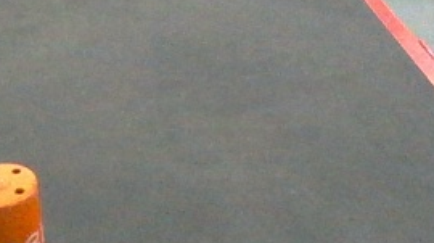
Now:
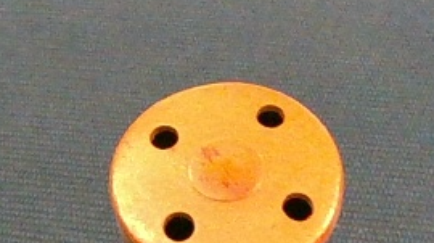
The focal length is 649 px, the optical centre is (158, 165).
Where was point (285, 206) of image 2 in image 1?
[15, 191]
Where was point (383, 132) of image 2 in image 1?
[97, 218]
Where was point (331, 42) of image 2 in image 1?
[80, 185]
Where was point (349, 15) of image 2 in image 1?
[91, 175]
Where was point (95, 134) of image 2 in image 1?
out of view
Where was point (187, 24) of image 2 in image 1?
hidden
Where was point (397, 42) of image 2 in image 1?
[111, 185]
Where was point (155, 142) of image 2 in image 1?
out of view
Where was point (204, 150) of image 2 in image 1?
out of view
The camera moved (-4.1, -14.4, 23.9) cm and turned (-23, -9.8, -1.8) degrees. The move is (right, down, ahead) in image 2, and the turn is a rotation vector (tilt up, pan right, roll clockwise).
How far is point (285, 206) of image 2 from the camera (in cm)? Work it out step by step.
In image 1: (15, 191)
Lens distortion: small
Corrected for the turn = (15, 191) rotated by (23, 9.8, 1.8) degrees = (127, -81)
Disparity in y = -81 - 206 = -287 px
Pixels from centre = -81 - 165 = -246 px
Depth = (focal length × move down - pixels from centre × move ahead) / disparity = (649 × (-14.4) - (-246) × 23.9) / (-287) = (-9345.6 - (-5879.4)) / (-287) = -3466.2 / (-287) = 12.1 cm
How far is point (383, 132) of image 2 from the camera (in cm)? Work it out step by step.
In image 1: (97, 218)
Lens distortion: small
Corrected for the turn = (97, 218) rotated by (23, 9.8, 1.8) degrees = (212, -51)
Disparity in y = -51 - 132 = -183 px
Pixels from centre = -51 - 165 = -216 px
Depth = (focal length × move down - pixels from centre × move ahead) / disparity = (649 × (-14.4) - (-216) × 23.9) / (-183) = (-9345.6 - (-5162.4)) / (-183) = -4183.2 / (-183) = 22.9 cm
